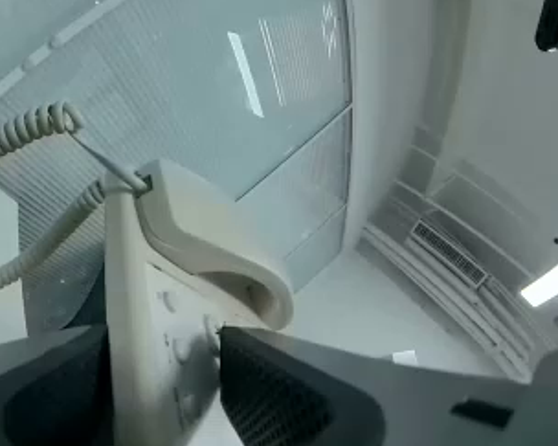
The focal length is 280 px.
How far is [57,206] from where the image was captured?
73.3 centimetres

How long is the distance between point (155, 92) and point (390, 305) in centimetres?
349.0

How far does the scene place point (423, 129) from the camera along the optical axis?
2.742m

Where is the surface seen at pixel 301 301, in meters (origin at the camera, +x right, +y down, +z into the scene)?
(0.286, 0.906, 3.304)

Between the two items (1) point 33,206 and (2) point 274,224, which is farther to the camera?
(2) point 274,224

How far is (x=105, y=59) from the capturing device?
0.592 meters

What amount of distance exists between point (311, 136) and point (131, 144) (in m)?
0.984

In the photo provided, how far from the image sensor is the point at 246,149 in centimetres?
123.2

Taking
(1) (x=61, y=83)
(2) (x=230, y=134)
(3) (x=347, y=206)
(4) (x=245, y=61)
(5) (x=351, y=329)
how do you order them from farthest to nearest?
(5) (x=351, y=329) > (3) (x=347, y=206) > (2) (x=230, y=134) > (4) (x=245, y=61) > (1) (x=61, y=83)

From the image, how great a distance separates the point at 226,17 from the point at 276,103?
17.87 inches

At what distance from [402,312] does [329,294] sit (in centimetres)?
94.5

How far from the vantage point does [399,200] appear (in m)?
3.489

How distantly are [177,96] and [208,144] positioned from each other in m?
0.258

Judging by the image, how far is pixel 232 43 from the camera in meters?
0.863

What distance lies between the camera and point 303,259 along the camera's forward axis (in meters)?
2.675

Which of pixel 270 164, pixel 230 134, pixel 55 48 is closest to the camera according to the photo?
pixel 55 48

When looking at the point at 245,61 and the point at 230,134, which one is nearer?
the point at 245,61

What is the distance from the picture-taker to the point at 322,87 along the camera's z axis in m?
1.344

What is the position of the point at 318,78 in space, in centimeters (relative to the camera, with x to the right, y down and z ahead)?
(22.0, -67.8, 128.2)

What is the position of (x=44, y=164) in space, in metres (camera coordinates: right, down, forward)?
(-0.689, -0.178, 0.618)

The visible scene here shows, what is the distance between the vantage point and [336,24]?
1.159m

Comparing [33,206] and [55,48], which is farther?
[33,206]

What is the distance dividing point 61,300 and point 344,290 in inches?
119.70
